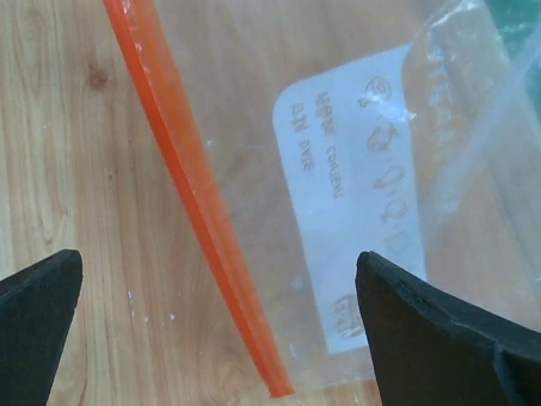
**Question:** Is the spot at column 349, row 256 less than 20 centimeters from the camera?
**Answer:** no

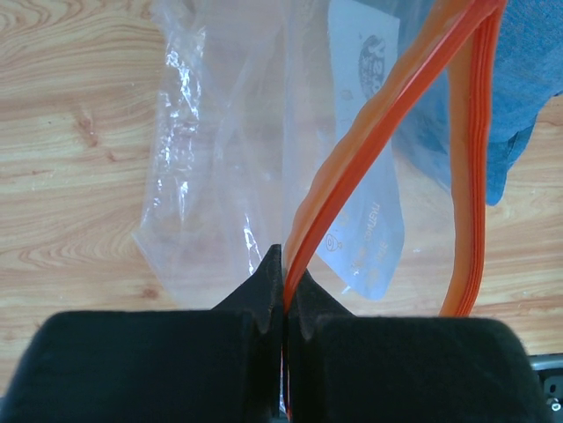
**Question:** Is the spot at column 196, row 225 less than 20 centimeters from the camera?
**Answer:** no

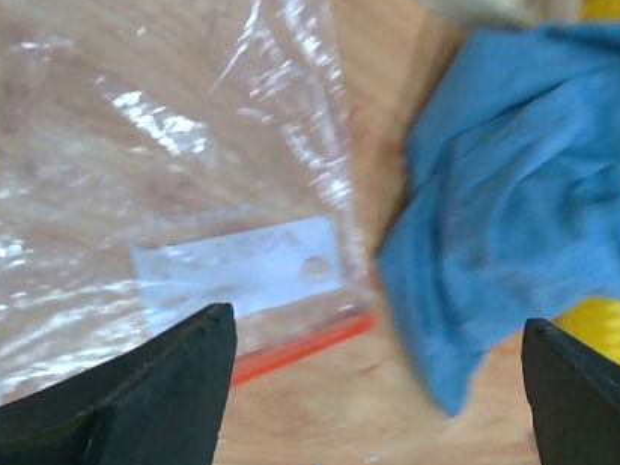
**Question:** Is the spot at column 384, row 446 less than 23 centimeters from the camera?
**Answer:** no

